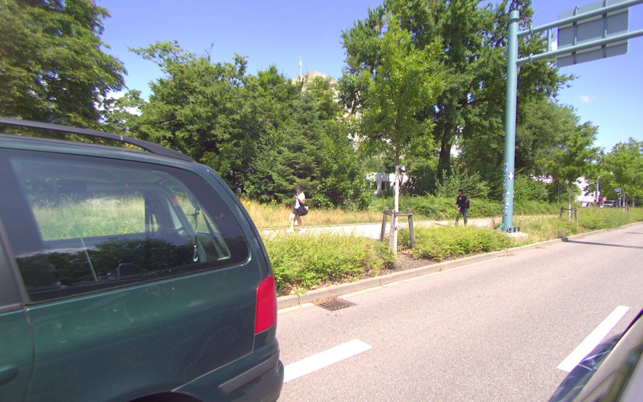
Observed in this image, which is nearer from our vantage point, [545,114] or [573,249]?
[573,249]

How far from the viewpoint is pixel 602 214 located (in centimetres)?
1804

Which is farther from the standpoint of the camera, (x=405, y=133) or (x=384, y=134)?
(x=405, y=133)

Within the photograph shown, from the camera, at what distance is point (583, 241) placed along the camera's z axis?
12599 mm

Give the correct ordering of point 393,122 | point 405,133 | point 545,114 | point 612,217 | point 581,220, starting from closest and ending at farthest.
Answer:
point 393,122 → point 405,133 → point 581,220 → point 612,217 → point 545,114

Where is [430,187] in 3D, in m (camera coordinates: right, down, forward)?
(8.25, -0.98, 25.37)

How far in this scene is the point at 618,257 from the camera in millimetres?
9194

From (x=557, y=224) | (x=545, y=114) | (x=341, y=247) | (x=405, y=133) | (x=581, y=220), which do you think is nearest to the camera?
(x=341, y=247)

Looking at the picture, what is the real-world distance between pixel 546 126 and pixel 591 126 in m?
7.82

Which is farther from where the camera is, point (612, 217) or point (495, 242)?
point (612, 217)

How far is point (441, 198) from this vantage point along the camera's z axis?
66.6ft

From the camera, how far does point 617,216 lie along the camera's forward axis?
18.8 metres

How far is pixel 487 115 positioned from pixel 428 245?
18203mm

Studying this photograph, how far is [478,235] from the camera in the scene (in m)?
9.26

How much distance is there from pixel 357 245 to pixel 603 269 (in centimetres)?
556

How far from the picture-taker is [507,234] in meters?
10.4

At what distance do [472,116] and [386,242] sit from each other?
61.2 ft

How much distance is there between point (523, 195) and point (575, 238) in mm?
16243

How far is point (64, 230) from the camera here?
5.14ft

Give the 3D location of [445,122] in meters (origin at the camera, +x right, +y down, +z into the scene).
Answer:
(8.85, -5.35, 23.94)

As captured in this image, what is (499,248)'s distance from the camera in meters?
9.57

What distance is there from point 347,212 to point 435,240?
8.35 meters

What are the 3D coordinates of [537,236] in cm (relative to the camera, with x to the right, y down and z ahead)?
(745, 115, 1170)
